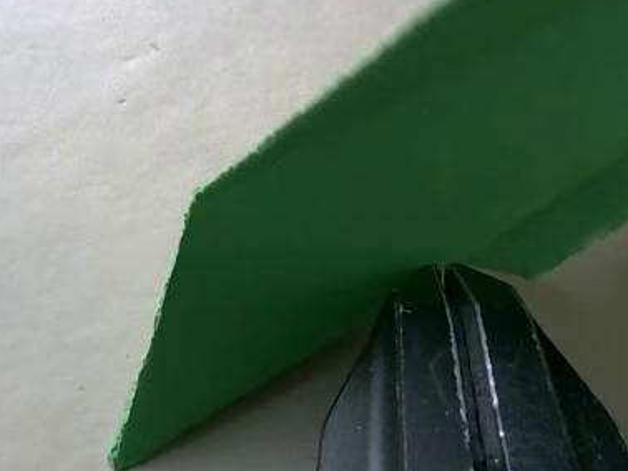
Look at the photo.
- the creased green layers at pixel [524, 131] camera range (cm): 8.4
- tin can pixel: not in view
